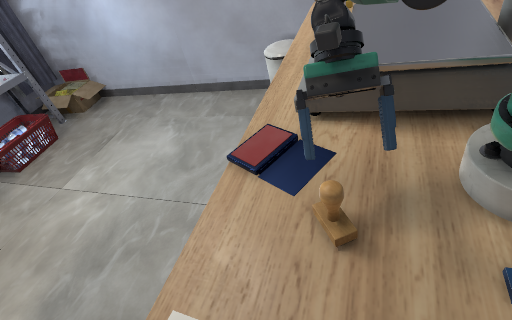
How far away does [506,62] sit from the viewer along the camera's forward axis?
15.67 inches

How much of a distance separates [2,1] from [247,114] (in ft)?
7.607

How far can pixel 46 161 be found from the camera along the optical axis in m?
2.231

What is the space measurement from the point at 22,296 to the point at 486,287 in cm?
173.5

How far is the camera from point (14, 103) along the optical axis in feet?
8.839

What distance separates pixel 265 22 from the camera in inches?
78.28

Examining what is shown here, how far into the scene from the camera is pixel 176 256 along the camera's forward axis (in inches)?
52.17

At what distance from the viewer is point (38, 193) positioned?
1937mm

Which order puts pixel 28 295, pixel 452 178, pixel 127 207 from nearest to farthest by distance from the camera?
pixel 452 178 → pixel 28 295 → pixel 127 207

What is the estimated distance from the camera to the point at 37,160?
227.3 centimetres

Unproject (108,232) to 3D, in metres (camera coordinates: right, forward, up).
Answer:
(-0.759, 1.530, -0.373)

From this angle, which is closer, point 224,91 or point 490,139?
point 490,139

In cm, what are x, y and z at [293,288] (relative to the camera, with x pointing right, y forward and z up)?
(4.2, 32.9, -14.2)

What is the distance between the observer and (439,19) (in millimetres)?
520

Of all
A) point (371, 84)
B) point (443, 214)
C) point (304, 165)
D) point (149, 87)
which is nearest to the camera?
point (371, 84)

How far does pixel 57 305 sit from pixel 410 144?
4.933 ft

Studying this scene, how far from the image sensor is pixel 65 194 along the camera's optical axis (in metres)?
1.862

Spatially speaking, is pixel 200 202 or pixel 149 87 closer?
pixel 200 202

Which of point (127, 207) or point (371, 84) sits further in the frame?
point (127, 207)

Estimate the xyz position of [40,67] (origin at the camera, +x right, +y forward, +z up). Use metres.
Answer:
(-2.048, 2.826, 0.879)

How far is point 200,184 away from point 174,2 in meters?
1.338

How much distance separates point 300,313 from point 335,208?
0.385 feet
